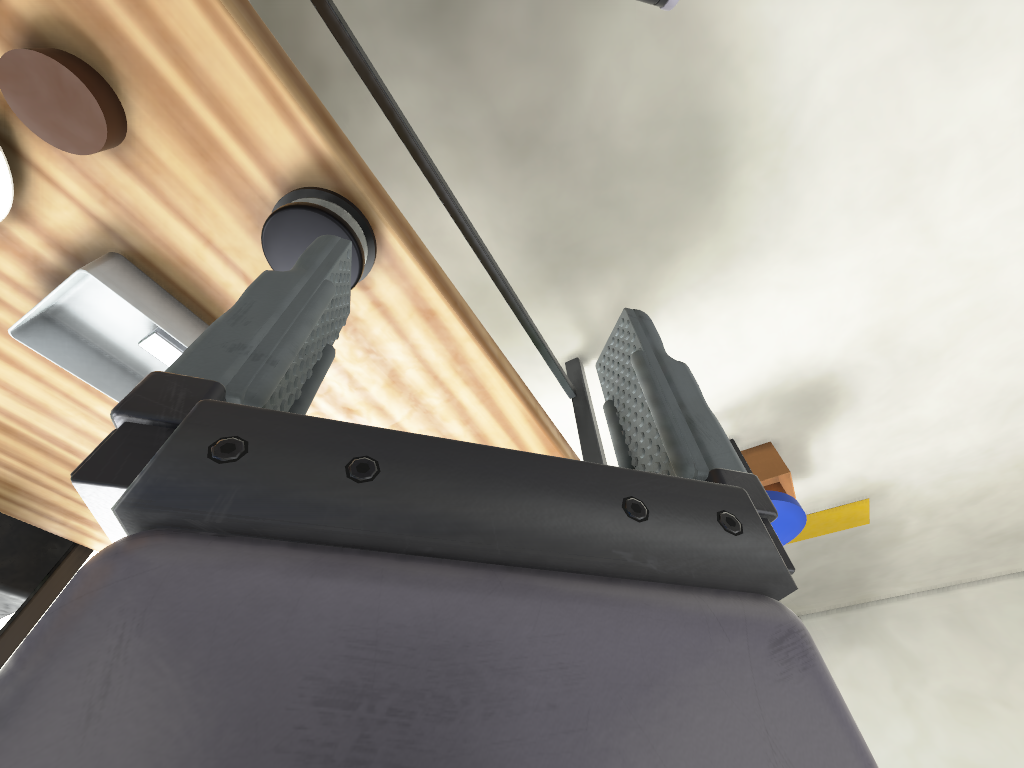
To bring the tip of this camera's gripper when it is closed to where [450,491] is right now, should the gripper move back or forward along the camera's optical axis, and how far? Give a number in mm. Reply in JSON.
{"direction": "back", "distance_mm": 90}

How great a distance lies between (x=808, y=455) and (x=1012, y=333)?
2.777 ft

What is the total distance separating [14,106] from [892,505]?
3.388 m

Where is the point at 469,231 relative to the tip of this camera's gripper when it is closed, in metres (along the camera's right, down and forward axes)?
(-0.102, -0.372, 0.936)

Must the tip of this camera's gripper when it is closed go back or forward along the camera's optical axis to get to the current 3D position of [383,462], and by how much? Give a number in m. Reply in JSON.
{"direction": "back", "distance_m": 0.089}

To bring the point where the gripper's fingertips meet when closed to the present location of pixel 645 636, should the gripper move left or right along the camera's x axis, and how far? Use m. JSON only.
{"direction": "right", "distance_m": 0.026}

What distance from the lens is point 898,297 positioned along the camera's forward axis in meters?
1.486

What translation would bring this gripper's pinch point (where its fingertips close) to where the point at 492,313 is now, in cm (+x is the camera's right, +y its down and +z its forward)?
(-6.1, -22.7, 134.8)

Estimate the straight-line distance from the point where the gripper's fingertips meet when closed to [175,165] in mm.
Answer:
456

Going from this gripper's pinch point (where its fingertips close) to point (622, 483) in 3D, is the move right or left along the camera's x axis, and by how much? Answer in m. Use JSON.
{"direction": "right", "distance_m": 0.028}

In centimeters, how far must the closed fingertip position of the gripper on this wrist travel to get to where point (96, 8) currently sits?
46.7

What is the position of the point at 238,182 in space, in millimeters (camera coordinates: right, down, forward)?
(-278, -204, 422)

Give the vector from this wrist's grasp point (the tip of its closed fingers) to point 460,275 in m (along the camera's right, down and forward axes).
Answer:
(-0.165, -0.339, 1.251)

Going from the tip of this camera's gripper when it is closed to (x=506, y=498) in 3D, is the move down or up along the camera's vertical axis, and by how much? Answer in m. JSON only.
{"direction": "down", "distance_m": 0.044}

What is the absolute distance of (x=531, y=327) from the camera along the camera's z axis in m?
1.281

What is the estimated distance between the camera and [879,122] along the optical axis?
113.4 cm

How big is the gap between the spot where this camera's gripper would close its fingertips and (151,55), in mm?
443

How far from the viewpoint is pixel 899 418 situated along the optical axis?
1.891 metres

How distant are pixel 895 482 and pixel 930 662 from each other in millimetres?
1737

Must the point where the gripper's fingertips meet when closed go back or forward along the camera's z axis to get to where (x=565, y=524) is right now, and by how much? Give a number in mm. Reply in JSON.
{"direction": "back", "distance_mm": 89}
